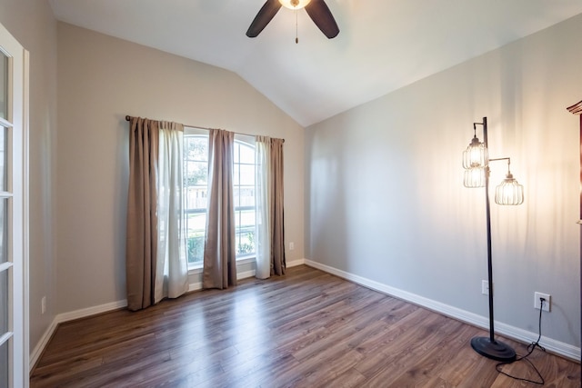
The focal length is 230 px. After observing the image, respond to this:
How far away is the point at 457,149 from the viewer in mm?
2328

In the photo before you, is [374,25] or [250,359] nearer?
[250,359]

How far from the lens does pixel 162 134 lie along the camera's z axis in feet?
9.04

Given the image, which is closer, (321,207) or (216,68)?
(216,68)

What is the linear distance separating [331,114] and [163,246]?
2934mm

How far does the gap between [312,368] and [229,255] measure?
1.85 meters

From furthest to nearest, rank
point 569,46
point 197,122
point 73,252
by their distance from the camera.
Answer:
1. point 197,122
2. point 73,252
3. point 569,46

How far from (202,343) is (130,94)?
272cm

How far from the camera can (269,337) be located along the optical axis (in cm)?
207

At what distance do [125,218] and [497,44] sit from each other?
402 cm

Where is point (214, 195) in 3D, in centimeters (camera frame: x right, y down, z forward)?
(-101, 2, 307)

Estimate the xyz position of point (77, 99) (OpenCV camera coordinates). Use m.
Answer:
(-2.17, -0.96, 2.39)

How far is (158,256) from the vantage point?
8.94 ft

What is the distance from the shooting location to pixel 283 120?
153 inches

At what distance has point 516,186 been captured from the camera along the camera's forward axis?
193cm

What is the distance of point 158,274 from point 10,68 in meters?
2.17

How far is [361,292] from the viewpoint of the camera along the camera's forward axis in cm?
300

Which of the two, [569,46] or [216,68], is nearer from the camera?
[569,46]

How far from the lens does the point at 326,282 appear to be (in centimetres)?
334

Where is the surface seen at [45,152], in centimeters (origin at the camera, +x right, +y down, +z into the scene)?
(-211, -36, 201)

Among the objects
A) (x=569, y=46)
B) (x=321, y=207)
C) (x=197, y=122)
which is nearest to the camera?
(x=569, y=46)

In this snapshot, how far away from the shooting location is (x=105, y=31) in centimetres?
249

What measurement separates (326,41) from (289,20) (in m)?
0.42
